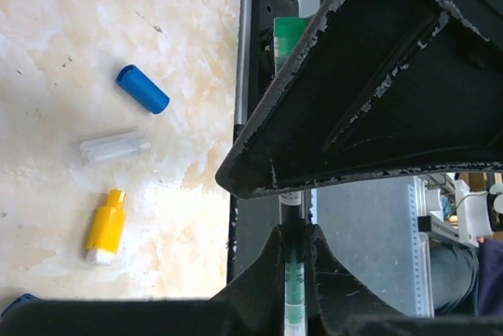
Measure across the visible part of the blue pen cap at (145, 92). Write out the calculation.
Actual size: about 3.3 cm
Edges: (121, 70), (163, 109)
Apparent size = sqrt((163 - 121)^2 + (109 - 70)^2) = 57 px
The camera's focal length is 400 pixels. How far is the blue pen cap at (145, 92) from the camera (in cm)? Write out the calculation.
Distance = focal length * actual size / apparent size = 400 * 3.3 / 57 = 23.2 cm
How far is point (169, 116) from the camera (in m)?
0.278
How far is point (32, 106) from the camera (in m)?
0.201
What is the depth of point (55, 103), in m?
0.211
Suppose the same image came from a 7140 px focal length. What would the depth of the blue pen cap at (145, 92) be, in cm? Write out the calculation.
Distance = focal length * actual size / apparent size = 7140 * 3.3 / 57 = 413.4 cm
